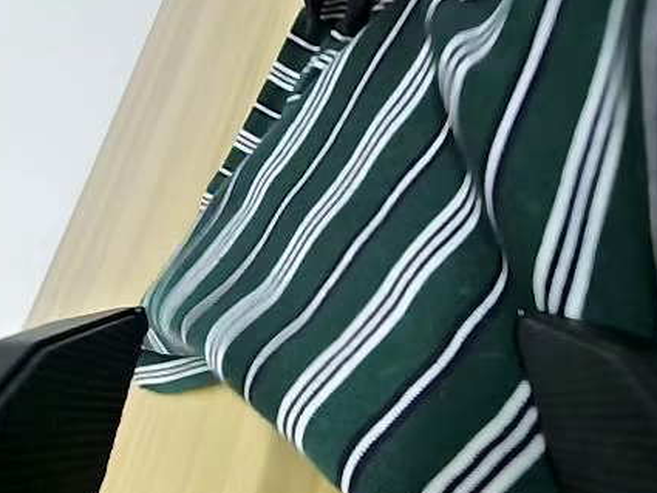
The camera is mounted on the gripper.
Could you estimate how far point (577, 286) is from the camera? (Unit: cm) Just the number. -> 9.2
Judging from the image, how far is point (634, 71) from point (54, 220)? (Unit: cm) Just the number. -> 78.7
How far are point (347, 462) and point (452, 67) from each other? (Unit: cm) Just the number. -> 11.1
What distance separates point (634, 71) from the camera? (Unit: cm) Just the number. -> 9.5
